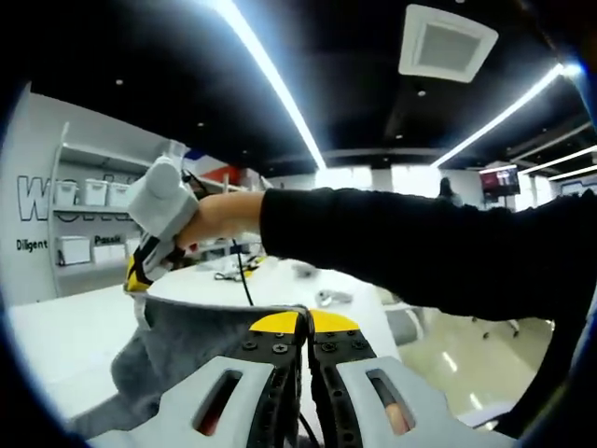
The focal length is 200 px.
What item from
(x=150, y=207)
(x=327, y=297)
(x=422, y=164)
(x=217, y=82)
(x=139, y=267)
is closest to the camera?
(x=150, y=207)

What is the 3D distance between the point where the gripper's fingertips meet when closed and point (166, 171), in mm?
173

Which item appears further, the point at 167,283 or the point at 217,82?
the point at 217,82

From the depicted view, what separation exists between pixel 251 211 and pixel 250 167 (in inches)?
215.03

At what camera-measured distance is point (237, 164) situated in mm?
4908

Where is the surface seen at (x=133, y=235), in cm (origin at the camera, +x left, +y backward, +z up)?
(222.0, -191.2, -16.2)

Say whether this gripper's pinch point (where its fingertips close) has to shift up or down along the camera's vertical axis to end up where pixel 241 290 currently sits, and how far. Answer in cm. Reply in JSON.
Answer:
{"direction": "down", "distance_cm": 24.0}

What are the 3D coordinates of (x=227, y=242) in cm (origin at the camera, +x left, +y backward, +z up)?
(140.1, -351.8, -35.1)

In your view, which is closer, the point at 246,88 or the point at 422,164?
the point at 246,88

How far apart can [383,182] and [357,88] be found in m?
3.718

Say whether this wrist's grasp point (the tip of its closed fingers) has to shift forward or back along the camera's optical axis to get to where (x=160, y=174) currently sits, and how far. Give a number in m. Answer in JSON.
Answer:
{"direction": "forward", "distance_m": 0.032}

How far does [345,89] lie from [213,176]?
3.342 meters

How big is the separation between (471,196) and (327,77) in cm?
562.5

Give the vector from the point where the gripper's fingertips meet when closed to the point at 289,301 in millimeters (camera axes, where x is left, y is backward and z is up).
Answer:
(42, -548, -227)

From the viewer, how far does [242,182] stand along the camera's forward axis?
4.723 metres

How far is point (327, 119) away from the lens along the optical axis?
3057mm

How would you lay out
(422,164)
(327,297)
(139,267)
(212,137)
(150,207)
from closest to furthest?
(150,207), (139,267), (327,297), (212,137), (422,164)

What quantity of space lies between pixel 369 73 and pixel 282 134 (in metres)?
2.212

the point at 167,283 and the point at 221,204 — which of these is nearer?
the point at 221,204

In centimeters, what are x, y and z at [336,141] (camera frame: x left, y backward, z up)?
(-73.5, -396.6, 176.0)

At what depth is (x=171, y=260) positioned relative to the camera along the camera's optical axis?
20.7 centimetres

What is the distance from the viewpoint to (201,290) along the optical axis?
2.499ft

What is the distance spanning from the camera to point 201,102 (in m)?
2.097

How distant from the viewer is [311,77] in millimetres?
1966

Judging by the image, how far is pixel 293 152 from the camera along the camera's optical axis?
15.089ft

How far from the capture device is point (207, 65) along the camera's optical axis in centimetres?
147.7

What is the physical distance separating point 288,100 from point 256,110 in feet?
2.502
